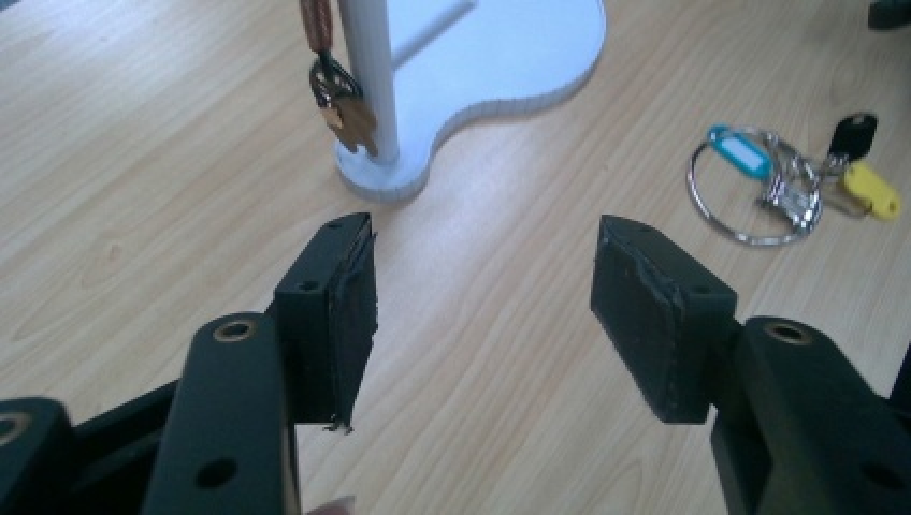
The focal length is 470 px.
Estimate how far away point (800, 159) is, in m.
0.317
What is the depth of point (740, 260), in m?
0.289
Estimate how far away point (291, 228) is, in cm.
27.6
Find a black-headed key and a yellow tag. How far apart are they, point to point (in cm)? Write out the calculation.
Black-headed key: pixel (854, 129), depth: about 32.0 cm
Yellow tag: pixel (871, 192), depth: about 30.3 cm
Difference in the image plane: about 4.6 cm
Depth difference = 32.0 - 30.3 = 1.7 cm
Distance = sqrt(difference in the image plane^2 + depth difference^2) = sqrt(4.6^2 + 1.7^2) = 4.9 cm
